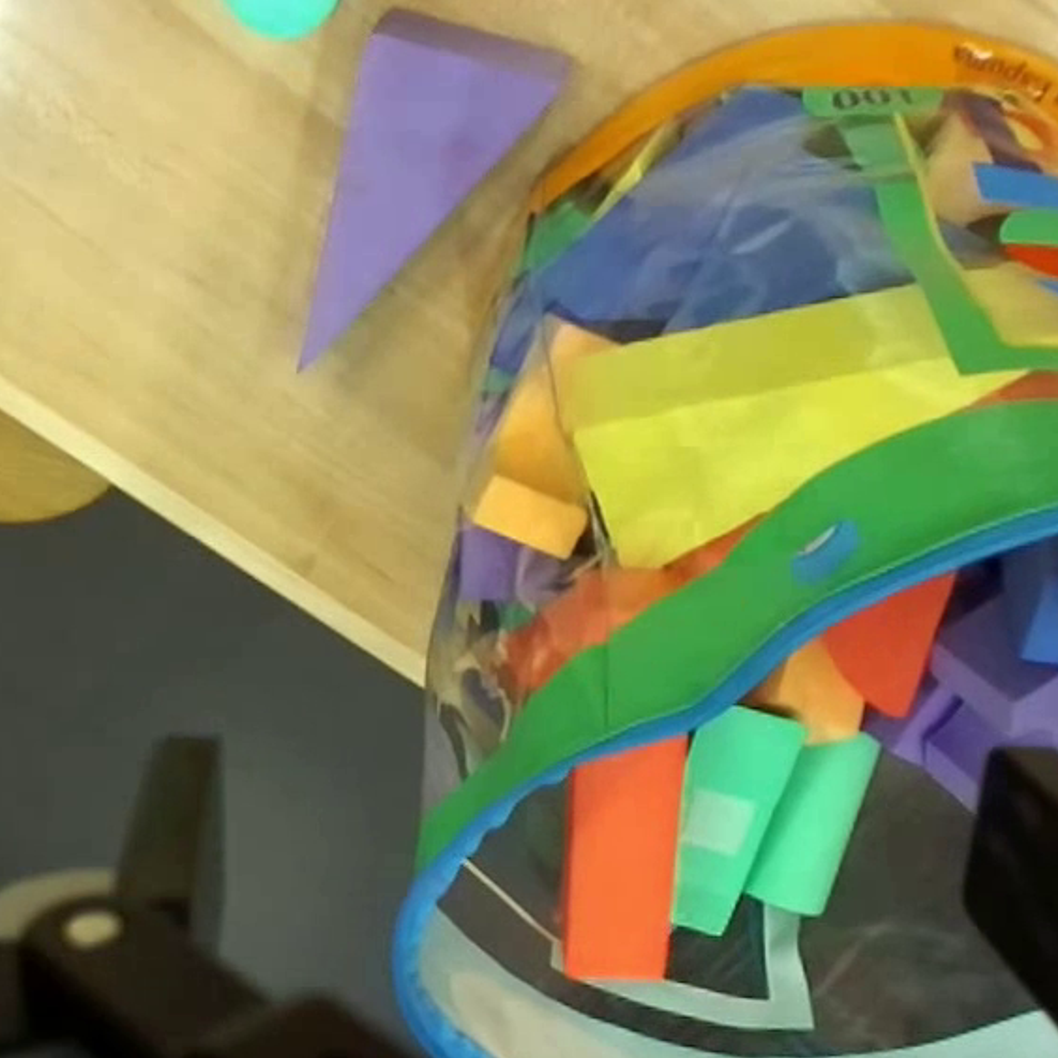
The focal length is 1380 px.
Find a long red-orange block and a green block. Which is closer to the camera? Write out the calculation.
Long red-orange block: at (625, 785), depth ~ 47.3 cm
Green block: at (792, 878), depth ~ 53.2 cm
Compare the depths: 47.3 < 53.2
Closer to the camera: long red-orange block
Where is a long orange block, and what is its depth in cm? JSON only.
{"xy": [876, 644], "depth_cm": 46.4}
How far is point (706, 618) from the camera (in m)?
0.35
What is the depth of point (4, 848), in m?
2.67
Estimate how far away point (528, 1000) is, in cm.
50.9
